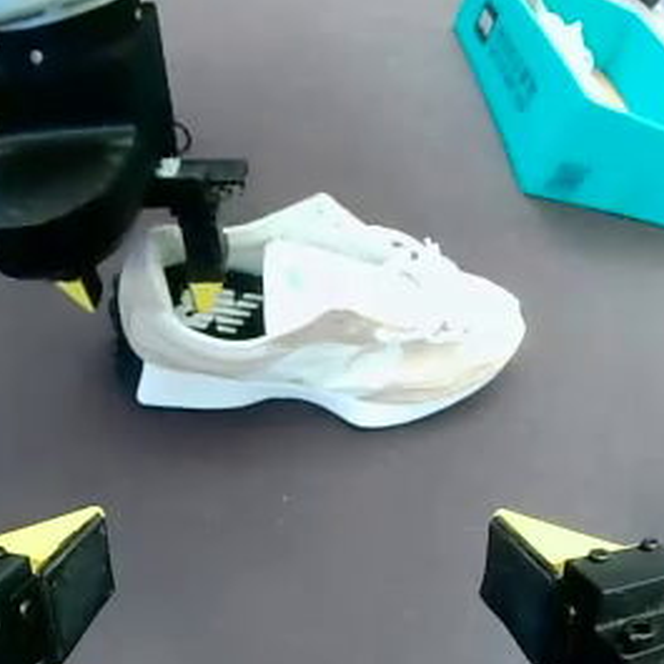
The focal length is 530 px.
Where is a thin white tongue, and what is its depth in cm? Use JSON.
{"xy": [309, 281], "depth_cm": 31.1}
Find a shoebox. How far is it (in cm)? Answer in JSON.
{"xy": [655, 161], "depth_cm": 45.6}
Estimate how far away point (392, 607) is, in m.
0.309
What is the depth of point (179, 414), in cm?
34.9
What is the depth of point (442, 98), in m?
0.577
